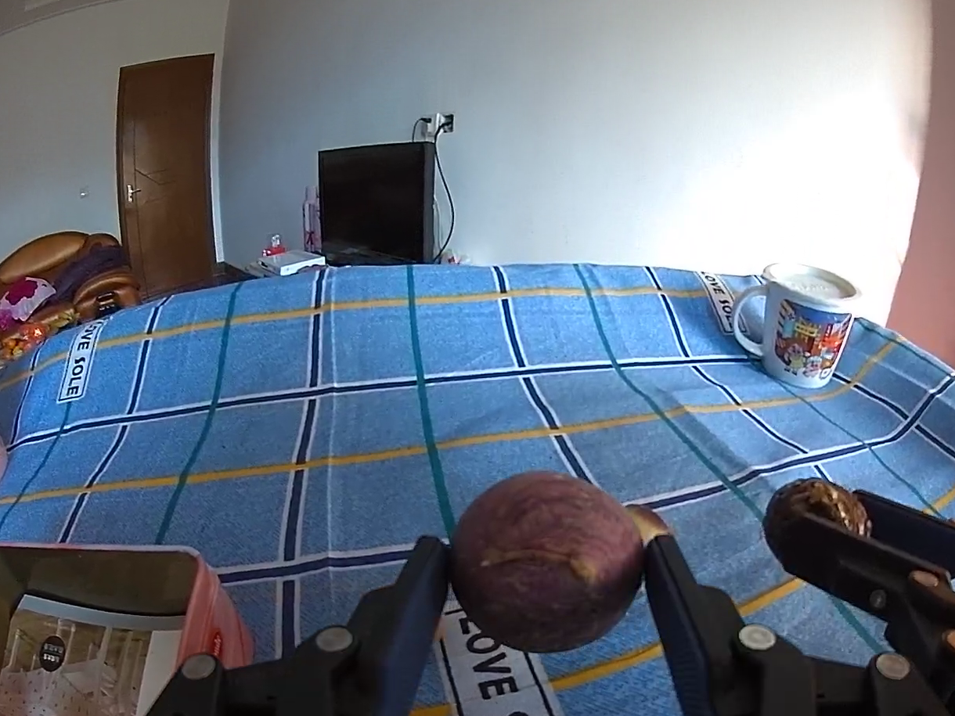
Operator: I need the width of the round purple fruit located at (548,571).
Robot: 46 millimetres
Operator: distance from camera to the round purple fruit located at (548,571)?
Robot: 98 millimetres
